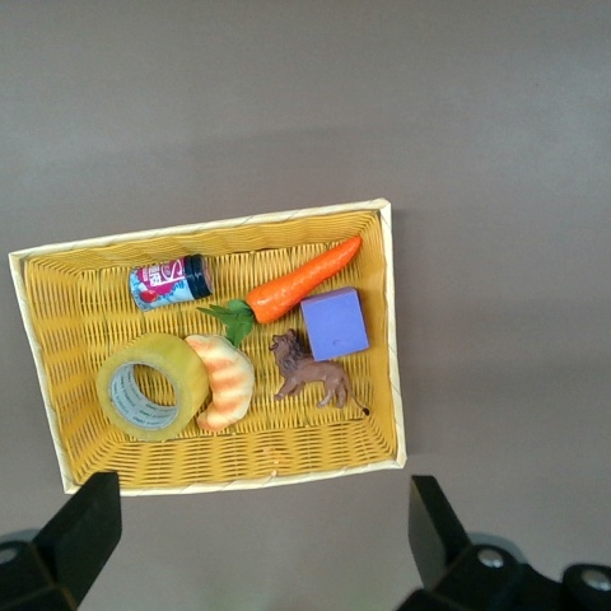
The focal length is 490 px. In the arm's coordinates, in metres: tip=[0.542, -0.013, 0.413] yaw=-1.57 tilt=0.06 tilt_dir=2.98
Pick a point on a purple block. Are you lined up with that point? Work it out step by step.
Purple block: at (334, 321)
Going straight down, the gripper lands at: (291, 303)
Error right in the picture ≈ 0.044 m
Error up in the picture ≈ -0.015 m
Picture right, in the arm's axes = (cos(yaw), sin(yaw)) = (cos(-1.57), sin(-1.57)) = (0.001, -1.000)
Picture up, in the arm's axes = (-sin(yaw), cos(yaw)) = (1.000, 0.001)
Move = error right · picture right + error up · picture up = 0.044 · (0.001, -1.000) + (-0.015) · (1.000, 0.001) = (-0.015, -0.044) m
Goal = tip + move = (0.542, -0.013) + (-0.015, -0.044) = (0.527, -0.057) m
Length of the move = √((-0.015)² + (-0.044)²) = 0.046 m
Lined up (within 0.02 m)? 0.046 ≥ 0.02, so no
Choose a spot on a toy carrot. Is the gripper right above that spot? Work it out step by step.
Toy carrot: at (271, 299)
Going straight down, the gripper lands at: (291, 303)
Error right in the picture ≈ -0.021 m
Error up in the picture ≈ 0.005 m
Picture right, in the arm's axes = (cos(yaw), sin(yaw)) = (cos(-1.57), sin(-1.57)) = (0.001, -1.000)
Picture up, in the arm's axes = (-sin(yaw), cos(yaw)) = (1.000, 0.001)
Move = error right · picture right + error up · picture up = -0.021 · (0.001, -1.000) + 0.005 · (1.000, 0.001) = (0.005, 0.021) m
Goal = tip + move = (0.542, -0.013) + (0.005, 0.021) = (0.547, 0.008) m
Length of the move = √(0.005² + 0.021²) = 0.022 m
Lined up (within 0.02 m)? 0.022 ≥ 0.02, so no
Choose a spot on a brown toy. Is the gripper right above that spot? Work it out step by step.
Brown toy: at (297, 365)
Going straight down, the gripper lands at: (291, 303)
Error right in the picture ≈ 0.005 m
Error up in the picture ≈ -0.072 m
Picture right, in the arm's axes = (cos(yaw), sin(yaw)) = (cos(-1.57), sin(-1.57)) = (0.001, -1.000)
Picture up, in the arm's axes = (-sin(yaw), cos(yaw)) = (1.000, 0.001)
Move = error right · picture right + error up · picture up = 0.005 · (0.001, -1.000) + (-0.072) · (1.000, 0.001) = (-0.072, -0.005) m
Goal = tip + move = (0.542, -0.013) + (-0.072, -0.005) = (0.470, -0.018) m
Length of the move = √((-0.072)² + (-0.005)²) = 0.072 m
Lined up (within 0.02 m)? 0.072 ≥ 0.02, so no
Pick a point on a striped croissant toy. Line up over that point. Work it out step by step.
Striped croissant toy: at (229, 368)
Going straight down, the gripper lands at: (291, 303)
Error right in the picture ≈ -0.069 m
Error up in the picture ≈ -0.072 m
Picture right, in the arm's axes = (cos(yaw), sin(yaw)) = (cos(-1.57), sin(-1.57)) = (0.001, -1.000)
Picture up, in the arm's axes = (-sin(yaw), cos(yaw)) = (1.000, 0.001)
Move = error right · picture right + error up · picture up = -0.069 · (0.001, -1.000) + (-0.072) · (1.000, 0.001) = (-0.072, 0.069) m
Goal = tip + move = (0.542, -0.013) + (-0.072, 0.069) = (0.470, 0.056) m
Length of the move = √((-0.072)² + 0.069²) = 0.100 m
Lined up to begin with (within 0.02 m)? 0.100 ≥ 0.02, so no
